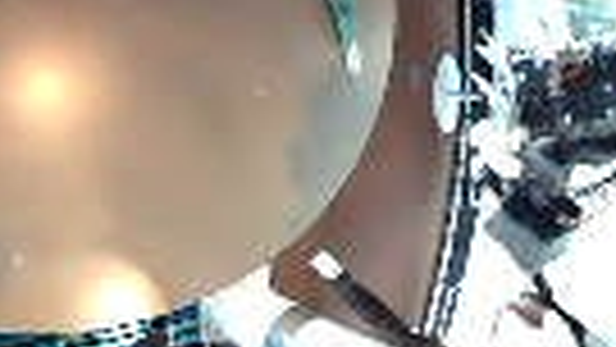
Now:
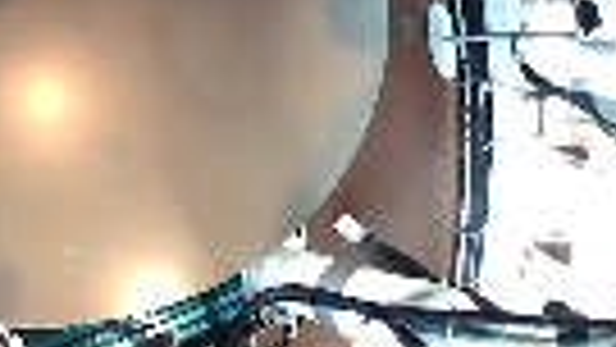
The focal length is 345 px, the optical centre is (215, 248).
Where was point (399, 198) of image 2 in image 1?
[377, 241]
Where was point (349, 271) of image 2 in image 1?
[305, 318]
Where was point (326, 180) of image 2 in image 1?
[306, 216]
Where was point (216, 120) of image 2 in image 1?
[195, 145]
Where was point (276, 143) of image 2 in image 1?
[253, 176]
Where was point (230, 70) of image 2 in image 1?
[217, 96]
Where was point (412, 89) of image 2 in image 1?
[405, 135]
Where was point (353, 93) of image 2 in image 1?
[343, 134]
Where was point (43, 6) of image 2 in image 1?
[35, 3]
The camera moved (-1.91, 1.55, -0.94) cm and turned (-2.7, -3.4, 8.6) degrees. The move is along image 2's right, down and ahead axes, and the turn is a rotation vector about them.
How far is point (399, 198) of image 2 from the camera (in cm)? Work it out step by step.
Match in image 1: (377, 241)
Lens distortion: too large to triangulate
Estimated depth: about 208.4 cm
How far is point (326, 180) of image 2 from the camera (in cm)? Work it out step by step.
Match in image 1: (306, 216)
Lens distortion: small
Without the rotation = (306, 216) rotated by (2.7, 3.4, -8.6) degrees = (322, 184)
Disparity in x = 322 - 326 = -4 px, too small to triangulate
Estimated depth: about 48.4 cm
